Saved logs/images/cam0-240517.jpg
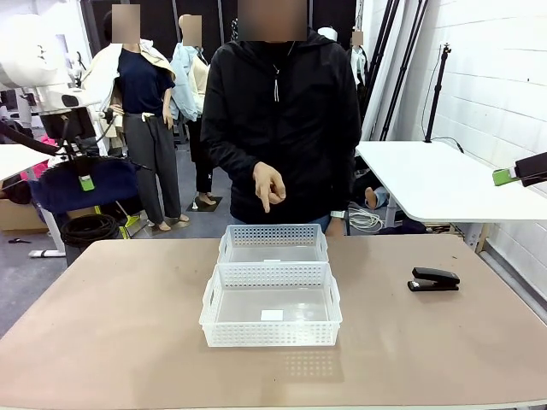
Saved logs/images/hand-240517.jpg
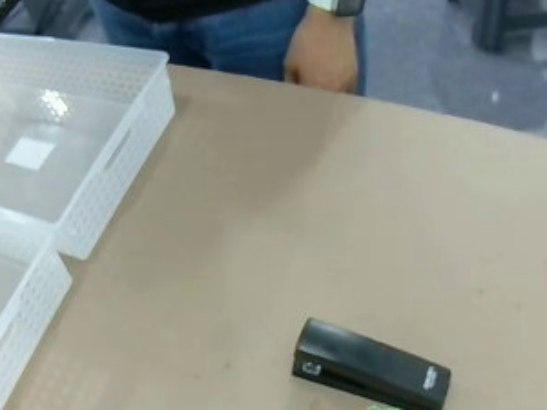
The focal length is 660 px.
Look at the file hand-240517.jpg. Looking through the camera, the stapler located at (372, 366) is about 454 millimetres away.
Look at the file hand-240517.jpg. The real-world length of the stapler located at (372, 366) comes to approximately 113 millimetres.
